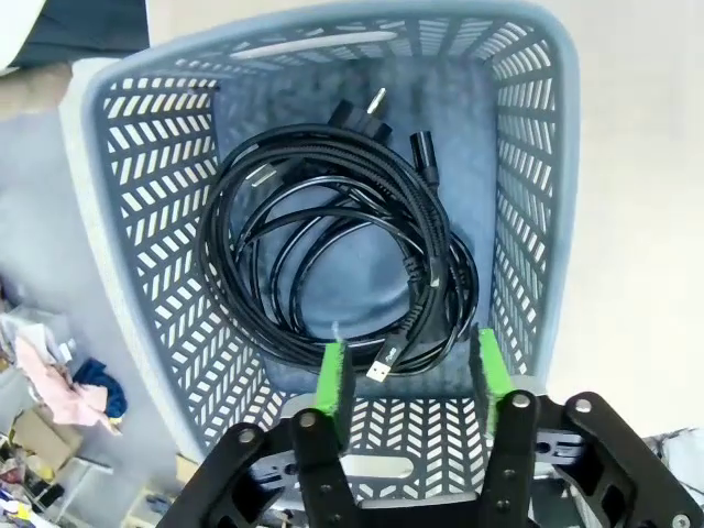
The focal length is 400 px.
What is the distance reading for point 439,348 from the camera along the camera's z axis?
0.27 m

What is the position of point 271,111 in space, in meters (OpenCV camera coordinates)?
(-0.058, -0.112, 0.262)

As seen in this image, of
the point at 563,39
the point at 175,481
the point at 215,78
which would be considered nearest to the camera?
the point at 563,39

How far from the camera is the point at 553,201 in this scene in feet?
0.48

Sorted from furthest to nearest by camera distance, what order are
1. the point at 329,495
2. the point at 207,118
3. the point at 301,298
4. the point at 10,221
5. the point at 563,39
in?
1. the point at 10,221
2. the point at 301,298
3. the point at 207,118
4. the point at 563,39
5. the point at 329,495

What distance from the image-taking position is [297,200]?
285 millimetres

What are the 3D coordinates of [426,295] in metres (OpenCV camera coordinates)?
(0.045, 0.015, 0.244)

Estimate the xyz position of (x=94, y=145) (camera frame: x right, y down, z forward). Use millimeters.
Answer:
(-132, -63, 166)

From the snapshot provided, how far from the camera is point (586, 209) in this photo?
257 millimetres

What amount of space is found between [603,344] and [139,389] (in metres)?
2.20

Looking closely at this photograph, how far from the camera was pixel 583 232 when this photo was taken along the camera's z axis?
0.26 metres

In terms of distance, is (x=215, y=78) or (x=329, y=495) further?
(x=215, y=78)

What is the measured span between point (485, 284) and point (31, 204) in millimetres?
2108

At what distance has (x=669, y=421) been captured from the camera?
1.066ft

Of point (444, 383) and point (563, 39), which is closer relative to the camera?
point (563, 39)

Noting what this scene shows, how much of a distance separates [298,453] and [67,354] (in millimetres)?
2322

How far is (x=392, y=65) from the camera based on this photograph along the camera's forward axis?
9.29 inches

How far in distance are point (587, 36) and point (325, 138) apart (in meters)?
0.19

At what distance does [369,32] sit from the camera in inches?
6.04

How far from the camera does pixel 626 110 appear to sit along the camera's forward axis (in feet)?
0.72

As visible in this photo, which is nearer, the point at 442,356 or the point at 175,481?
the point at 442,356

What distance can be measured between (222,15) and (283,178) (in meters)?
0.14

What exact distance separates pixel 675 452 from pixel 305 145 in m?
0.71
